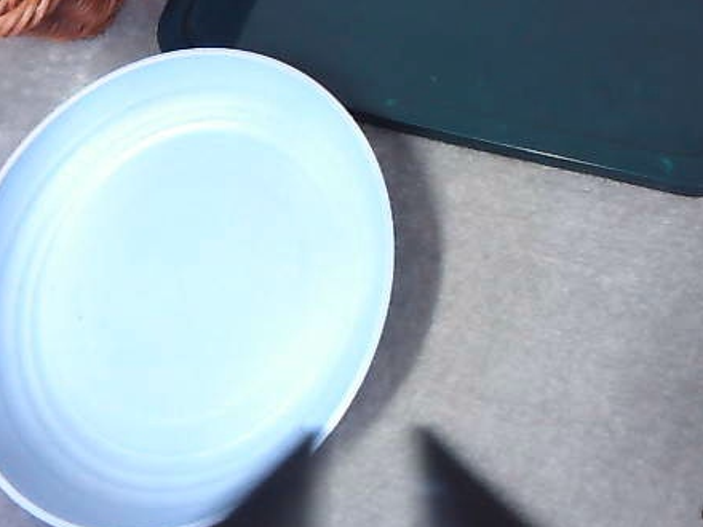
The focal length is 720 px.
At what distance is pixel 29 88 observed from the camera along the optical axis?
1.242 ft

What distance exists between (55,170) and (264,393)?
14.9cm

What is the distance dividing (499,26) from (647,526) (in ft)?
0.639

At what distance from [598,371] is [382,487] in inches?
3.40

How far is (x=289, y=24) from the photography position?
330 mm

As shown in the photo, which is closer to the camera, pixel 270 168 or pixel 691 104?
pixel 691 104

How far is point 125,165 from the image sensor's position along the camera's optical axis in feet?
1.117

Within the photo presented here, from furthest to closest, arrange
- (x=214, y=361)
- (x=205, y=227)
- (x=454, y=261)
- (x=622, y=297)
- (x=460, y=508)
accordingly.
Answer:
(x=205, y=227) → (x=214, y=361) → (x=454, y=261) → (x=622, y=297) → (x=460, y=508)

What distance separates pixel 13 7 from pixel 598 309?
26.4 centimetres

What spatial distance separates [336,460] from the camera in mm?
266

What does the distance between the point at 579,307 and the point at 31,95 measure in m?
0.293

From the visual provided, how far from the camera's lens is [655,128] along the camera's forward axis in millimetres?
259

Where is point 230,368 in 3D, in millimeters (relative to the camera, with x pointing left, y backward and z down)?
(49, -291, 42)

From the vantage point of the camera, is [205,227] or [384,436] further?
[205,227]

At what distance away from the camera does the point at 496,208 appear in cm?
27.5

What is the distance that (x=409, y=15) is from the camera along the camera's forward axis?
0.310 meters

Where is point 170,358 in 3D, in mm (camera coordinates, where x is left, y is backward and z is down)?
(76, -302, 40)

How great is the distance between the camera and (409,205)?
0.287 metres

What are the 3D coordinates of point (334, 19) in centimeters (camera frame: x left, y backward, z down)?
(0.7, -32.3, -10.8)

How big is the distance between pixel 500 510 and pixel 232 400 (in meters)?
0.112

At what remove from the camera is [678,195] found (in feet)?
0.830

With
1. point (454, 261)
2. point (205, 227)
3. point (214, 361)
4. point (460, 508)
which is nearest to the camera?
point (460, 508)

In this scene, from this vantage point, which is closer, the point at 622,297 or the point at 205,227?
the point at 622,297
